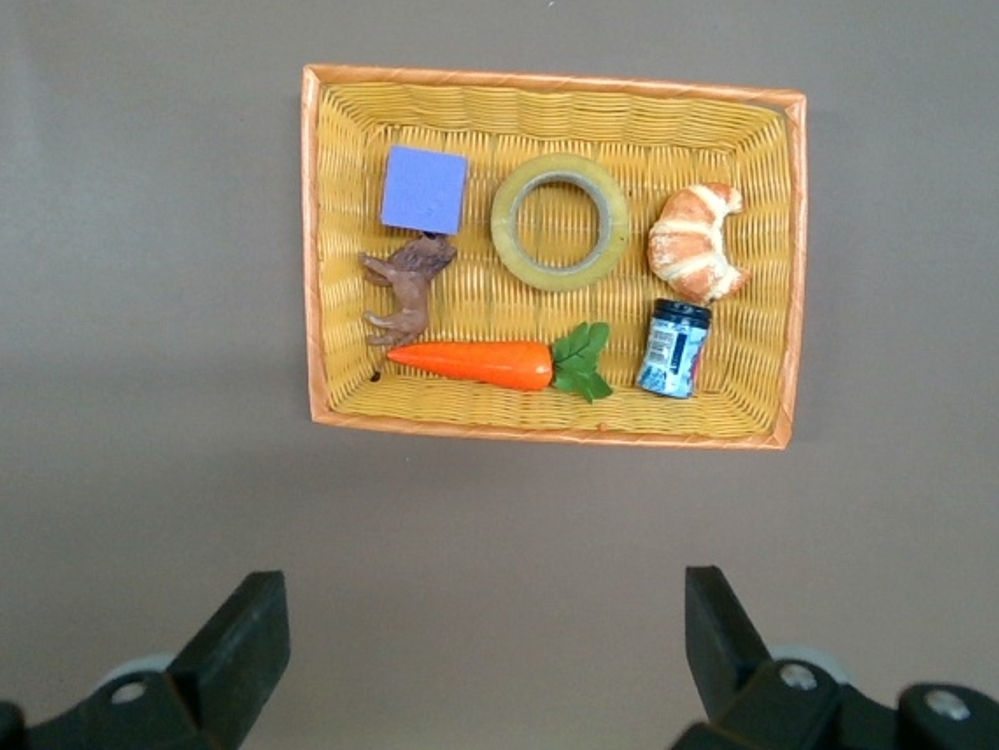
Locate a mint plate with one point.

This photo doesn't show any mint plate.

